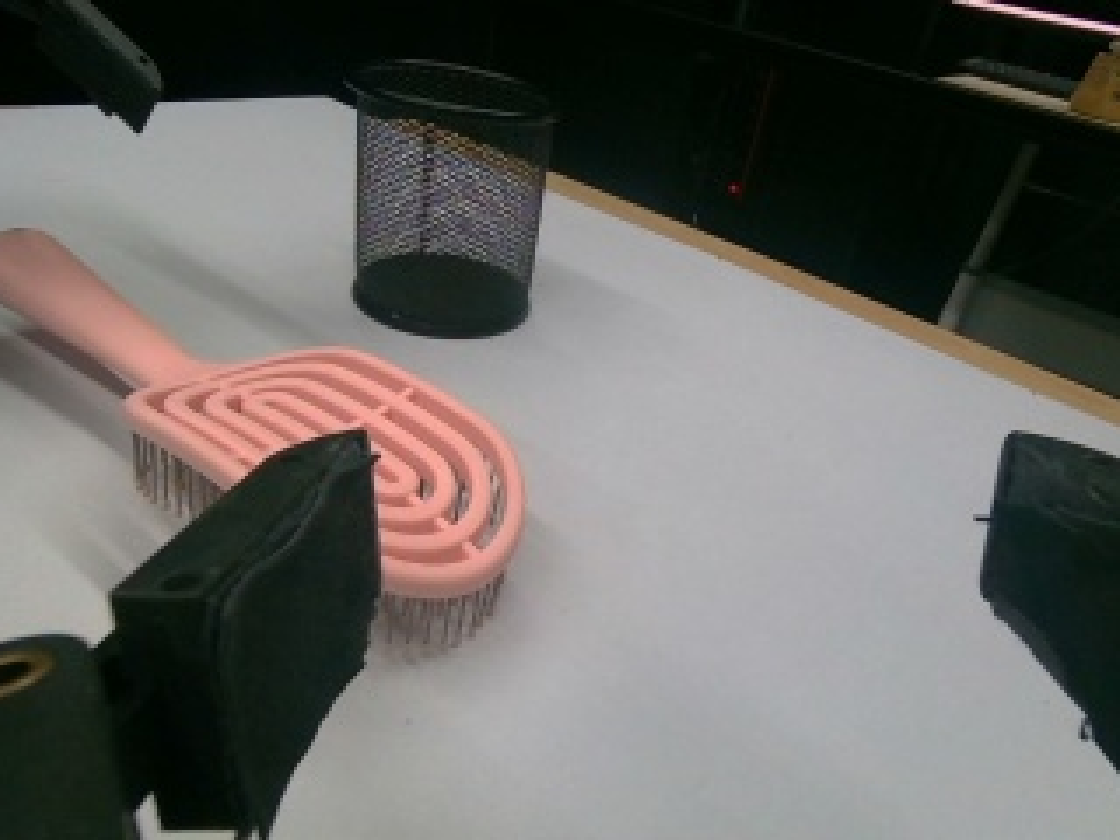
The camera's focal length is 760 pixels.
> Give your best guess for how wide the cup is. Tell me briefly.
Around 7.6 cm, I'd say.
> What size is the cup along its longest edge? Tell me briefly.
Around 12.8 cm long.
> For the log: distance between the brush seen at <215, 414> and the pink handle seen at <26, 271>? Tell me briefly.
About 11.2 cm.
